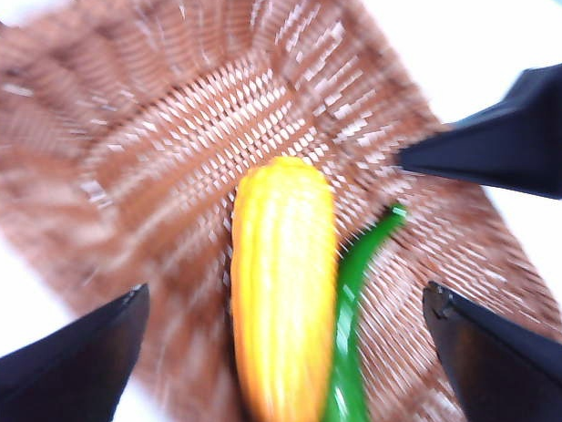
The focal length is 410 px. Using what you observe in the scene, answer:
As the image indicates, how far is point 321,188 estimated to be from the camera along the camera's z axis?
22.8 centimetres

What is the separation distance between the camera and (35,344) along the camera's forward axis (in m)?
0.092

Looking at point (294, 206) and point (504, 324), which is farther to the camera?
point (294, 206)

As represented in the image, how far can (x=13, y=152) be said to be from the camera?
8.05 inches

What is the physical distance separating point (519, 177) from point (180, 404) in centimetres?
19.5

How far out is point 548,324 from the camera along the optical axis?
24.9 cm

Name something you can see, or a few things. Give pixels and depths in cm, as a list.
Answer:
- green cucumber (354, 303): 23.1 cm

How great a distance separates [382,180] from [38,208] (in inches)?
7.63

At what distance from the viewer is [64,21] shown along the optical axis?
7.34 inches

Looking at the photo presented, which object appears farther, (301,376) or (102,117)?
(102,117)

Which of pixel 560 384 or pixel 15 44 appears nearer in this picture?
pixel 560 384

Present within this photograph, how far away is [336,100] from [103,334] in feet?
0.670

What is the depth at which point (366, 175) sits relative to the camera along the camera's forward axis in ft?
0.882

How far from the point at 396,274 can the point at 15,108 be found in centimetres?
23.2

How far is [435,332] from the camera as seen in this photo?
110mm

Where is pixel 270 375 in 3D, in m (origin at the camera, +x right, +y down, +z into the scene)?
(-0.005, 0.077, 0.193)

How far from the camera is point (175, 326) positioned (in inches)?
8.63

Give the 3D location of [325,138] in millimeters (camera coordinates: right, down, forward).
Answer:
(29, -47, 270)
